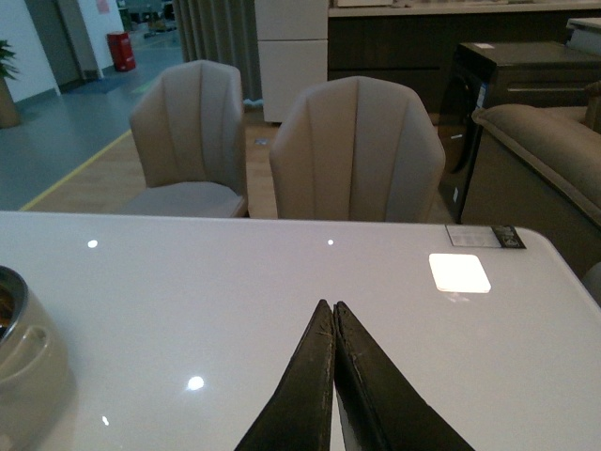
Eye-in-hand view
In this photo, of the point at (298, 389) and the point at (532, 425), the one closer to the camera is the point at (298, 389).
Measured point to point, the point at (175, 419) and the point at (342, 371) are 44 centimeters apart.
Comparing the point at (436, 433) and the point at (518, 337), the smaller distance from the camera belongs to the point at (436, 433).
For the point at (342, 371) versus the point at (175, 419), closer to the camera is the point at (342, 371).
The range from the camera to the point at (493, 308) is 59 centimeters.
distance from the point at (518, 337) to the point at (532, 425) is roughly 14 centimeters
